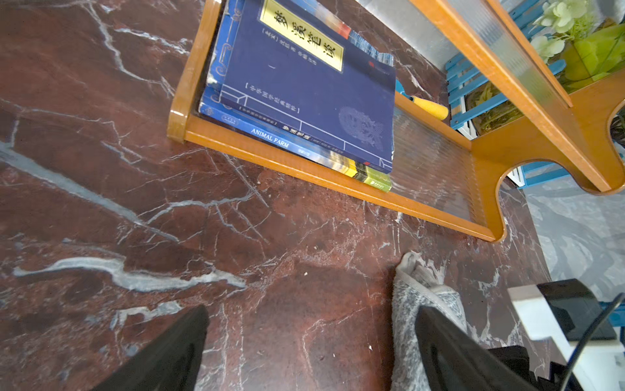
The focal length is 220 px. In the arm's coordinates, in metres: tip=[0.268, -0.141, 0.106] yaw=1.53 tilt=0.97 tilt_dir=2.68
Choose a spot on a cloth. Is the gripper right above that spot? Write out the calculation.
Cloth: pixel (417, 289)
Where the gripper would land: (248, 305)
Gap right in the picture ≈ 0.171 m
Gap up in the picture ≈ 0.009 m
Picture right, in the arm's axes = (cos(yaw), sin(yaw)) = (cos(1.53), sin(1.53)) = (0.041, 0.999)
Picture up, in the arm's axes = (-sin(yaw), cos(yaw)) = (-0.999, 0.041)
Move = gap right * picture right + gap up * picture up = 0.171 * (0.041, 0.999) + 0.009 * (-0.999, 0.041) = (-0.002, 0.171) m
New position = tip + move = (0.268, -0.141) + (-0.002, 0.171) = (0.266, 0.030) m
Distance to move = sqrt((-0.002)^2 + 0.171^2) = 0.171 m
Lined up (within 0.02 m)? 0.171 >= 0.02, so no
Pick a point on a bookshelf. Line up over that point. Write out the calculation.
Bookshelf: pixel (448, 174)
Where the gripper would land: (248, 305)
Gap right in the picture ≈ 0.340 m
Gap up in the picture ≈ 0.188 m
Picture right, in the arm's axes = (cos(yaw), sin(yaw)) = (cos(1.53), sin(1.53)) = (0.041, 0.999)
Picture up, in the arm's axes = (-sin(yaw), cos(yaw)) = (-0.999, 0.041)
Move = gap right * picture right + gap up * picture up = 0.340 * (0.041, 0.999) + 0.188 * (-0.999, 0.041) = (-0.174, 0.347) m
New position = tip + move = (0.268, -0.141) + (-0.174, 0.347) = (0.094, 0.206) m
Distance to move = sqrt((-0.174)^2 + 0.347^2) = 0.388 m
Lined up already (within 0.02 m)? 0.388 >= 0.02, so no
